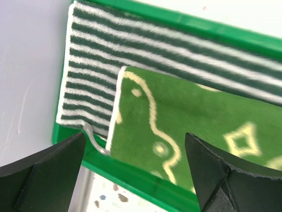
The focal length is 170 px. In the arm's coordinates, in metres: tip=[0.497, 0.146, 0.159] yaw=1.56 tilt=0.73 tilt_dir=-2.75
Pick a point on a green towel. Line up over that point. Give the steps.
Green towel: pixel (150, 119)
Where the gripper would land: (155, 117)
Error right in the image ≈ -0.007 m
Error up in the image ≈ -0.003 m
Image right, in the arm's axes = (cos(yaw), sin(yaw)) = (cos(1.56), sin(1.56)) = (0.011, 1.000)
Image up, in the arm's axes = (-sin(yaw), cos(yaw)) = (-1.000, 0.011)
Move = error right × image right + error up × image up = -0.007 × (0.011, 1.000) + (-0.003) × (-1.000, 0.011) = (0.003, -0.007) m
Goal = tip + move = (0.497, 0.146) + (0.003, -0.007) = (0.500, 0.139) m
Distance to move = √(0.003² + (-0.007)²) = 0.008 m
Lined up before moving (within 0.02 m)? 0.008 < 0.02, so yes
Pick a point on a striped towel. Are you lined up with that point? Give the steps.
Striped towel: pixel (97, 57)
Where the gripper would land: (155, 117)
Error right in the image ≈ -0.088 m
Error up in the image ≈ 0.075 m
Image right, in the arm's axes = (cos(yaw), sin(yaw)) = (cos(1.56), sin(1.56)) = (0.011, 1.000)
Image up, in the arm's axes = (-sin(yaw), cos(yaw)) = (-1.000, 0.011)
Move = error right × image right + error up × image up = -0.088 × (0.011, 1.000) + 0.075 × (-1.000, 0.011) = (-0.076, -0.087) m
Goal = tip + move = (0.497, 0.146) + (-0.076, -0.087) = (0.421, 0.059) m
Distance to move = √((-0.076)² + (-0.087)²) = 0.116 m
Lined up (within 0.02 m)? 0.116 ≥ 0.02, so no
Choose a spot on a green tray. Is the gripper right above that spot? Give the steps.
Green tray: pixel (198, 25)
Where the gripper would land: (155, 117)
Error right in the image ≈ 0.046 m
Error up in the image ≈ 0.104 m
Image right, in the arm's axes = (cos(yaw), sin(yaw)) = (cos(1.56), sin(1.56)) = (0.011, 1.000)
Image up, in the arm's axes = (-sin(yaw), cos(yaw)) = (-1.000, 0.011)
Move = error right × image right + error up × image up = 0.046 × (0.011, 1.000) + 0.104 × (-1.000, 0.011) = (-0.103, 0.047) m
Goal = tip + move = (0.497, 0.146) + (-0.103, 0.047) = (0.394, 0.193) m
Distance to move = √((-0.103)² + 0.047²) = 0.113 m
Lined up (within 0.02 m)? 0.113 ≥ 0.02, so no
